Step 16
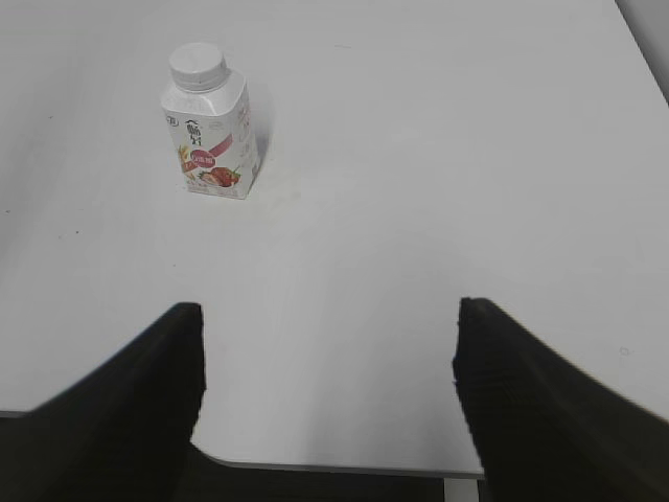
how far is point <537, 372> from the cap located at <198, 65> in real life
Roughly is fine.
~13 in

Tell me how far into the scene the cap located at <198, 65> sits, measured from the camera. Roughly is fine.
~14 in

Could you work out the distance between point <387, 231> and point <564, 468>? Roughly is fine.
~14 in

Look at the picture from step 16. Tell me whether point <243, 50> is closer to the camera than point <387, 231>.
no

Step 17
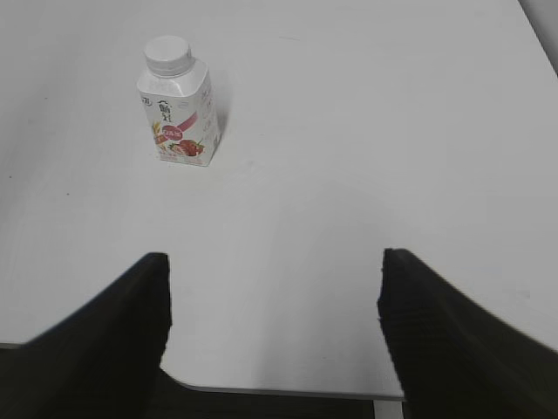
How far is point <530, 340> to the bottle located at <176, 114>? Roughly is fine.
~14 in

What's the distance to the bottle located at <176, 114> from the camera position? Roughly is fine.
~15 in

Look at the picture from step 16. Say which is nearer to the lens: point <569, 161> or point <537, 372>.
point <537, 372>

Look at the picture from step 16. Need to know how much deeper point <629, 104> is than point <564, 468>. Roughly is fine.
~17 in

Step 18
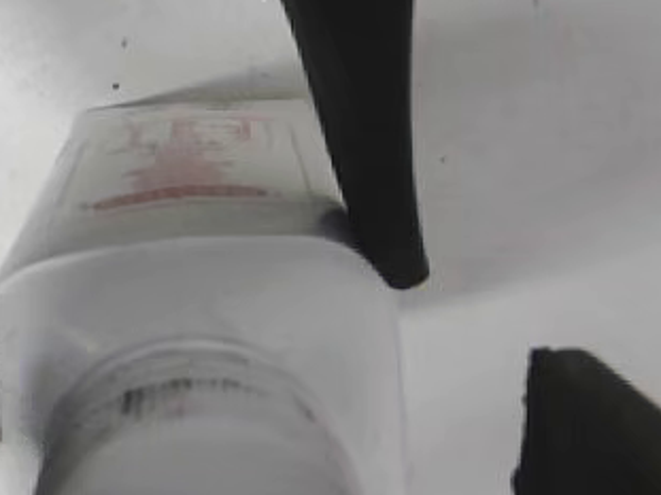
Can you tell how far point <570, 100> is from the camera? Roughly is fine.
~9 in

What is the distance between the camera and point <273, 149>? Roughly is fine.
~7 in

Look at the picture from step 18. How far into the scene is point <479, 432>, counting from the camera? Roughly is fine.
~10 in

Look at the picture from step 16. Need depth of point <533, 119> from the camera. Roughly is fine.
~20 in

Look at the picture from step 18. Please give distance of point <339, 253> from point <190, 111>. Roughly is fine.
~3 in

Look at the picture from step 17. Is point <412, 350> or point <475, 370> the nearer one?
point <475, 370>

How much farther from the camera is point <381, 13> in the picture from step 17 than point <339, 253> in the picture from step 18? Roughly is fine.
18 in

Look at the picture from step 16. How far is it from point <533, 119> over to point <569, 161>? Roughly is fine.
~2 in

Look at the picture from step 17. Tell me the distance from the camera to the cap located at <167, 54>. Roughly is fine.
~14 in

